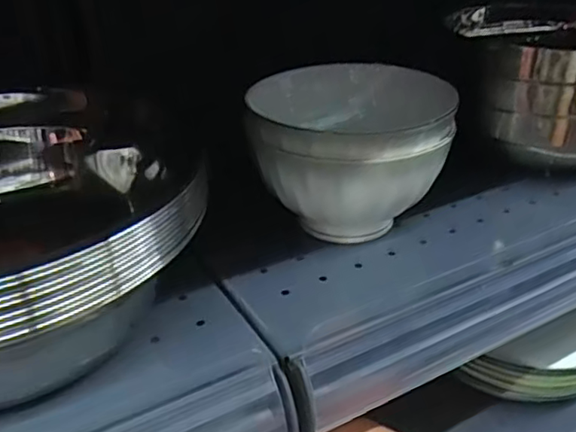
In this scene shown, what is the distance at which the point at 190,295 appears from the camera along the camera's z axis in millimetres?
337

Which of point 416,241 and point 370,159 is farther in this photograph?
point 416,241

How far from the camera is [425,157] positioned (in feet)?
1.093

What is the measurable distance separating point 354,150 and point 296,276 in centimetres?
8.3

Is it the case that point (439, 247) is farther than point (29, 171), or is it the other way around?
point (439, 247)

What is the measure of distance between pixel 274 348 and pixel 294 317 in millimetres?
23

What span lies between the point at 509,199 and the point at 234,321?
222mm

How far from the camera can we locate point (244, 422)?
0.947 feet

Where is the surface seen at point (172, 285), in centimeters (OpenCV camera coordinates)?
(-6.6, 3.9, 34.3)

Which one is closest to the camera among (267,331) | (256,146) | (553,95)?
(267,331)

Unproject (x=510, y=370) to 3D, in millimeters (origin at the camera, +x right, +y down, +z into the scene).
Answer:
(194, 135, 528)

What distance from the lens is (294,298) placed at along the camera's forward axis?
1.091 ft

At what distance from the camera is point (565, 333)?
0.596m

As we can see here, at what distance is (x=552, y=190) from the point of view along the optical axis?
0.432 m

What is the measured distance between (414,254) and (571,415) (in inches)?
11.71

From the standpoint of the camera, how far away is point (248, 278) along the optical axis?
1.146 feet

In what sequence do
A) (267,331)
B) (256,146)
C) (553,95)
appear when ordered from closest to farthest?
1. (267,331)
2. (256,146)
3. (553,95)

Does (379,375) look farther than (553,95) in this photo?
No

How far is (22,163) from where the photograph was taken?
13.10 inches

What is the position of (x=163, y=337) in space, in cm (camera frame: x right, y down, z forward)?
(-6.3, 6.2, 30.7)

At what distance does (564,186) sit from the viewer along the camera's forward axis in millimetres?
436

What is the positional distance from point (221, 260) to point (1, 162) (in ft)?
0.438

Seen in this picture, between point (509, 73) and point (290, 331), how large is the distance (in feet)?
0.828
